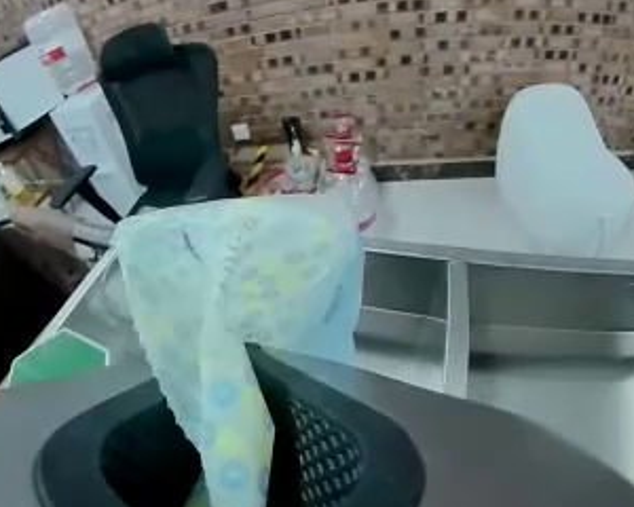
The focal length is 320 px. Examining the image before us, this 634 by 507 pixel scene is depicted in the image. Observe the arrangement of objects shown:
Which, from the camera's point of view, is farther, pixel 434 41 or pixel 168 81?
pixel 434 41

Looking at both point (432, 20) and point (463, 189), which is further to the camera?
point (463, 189)

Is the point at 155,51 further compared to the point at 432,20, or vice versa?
the point at 432,20

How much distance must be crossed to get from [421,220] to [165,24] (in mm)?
2045

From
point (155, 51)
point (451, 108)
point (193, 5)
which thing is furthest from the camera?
point (451, 108)

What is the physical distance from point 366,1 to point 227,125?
1.232m

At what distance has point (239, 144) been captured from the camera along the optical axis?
86.06 inches

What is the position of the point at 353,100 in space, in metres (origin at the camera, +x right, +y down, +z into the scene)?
(0.270, -0.953, 1.904)

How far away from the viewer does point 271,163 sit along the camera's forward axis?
6.821ft

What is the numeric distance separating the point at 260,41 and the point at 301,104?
49.0 cm

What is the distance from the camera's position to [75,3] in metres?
1.285

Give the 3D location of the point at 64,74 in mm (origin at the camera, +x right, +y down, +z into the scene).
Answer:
(-1623, -1146, 1428)

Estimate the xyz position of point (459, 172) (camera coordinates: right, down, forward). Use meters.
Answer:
(1.052, -0.551, 2.277)

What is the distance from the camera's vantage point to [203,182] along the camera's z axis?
974 mm

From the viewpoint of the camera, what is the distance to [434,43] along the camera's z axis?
1598mm

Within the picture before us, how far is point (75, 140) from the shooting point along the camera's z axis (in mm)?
1698

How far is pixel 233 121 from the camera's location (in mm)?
2038

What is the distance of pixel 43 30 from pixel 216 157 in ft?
5.406

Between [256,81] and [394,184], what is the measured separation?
46.64 inches

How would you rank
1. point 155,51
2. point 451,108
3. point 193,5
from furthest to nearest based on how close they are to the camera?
1. point 451,108
2. point 193,5
3. point 155,51

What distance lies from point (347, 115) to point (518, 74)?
44.12 inches

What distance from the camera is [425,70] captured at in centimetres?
173.6

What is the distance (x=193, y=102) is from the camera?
45.47 inches
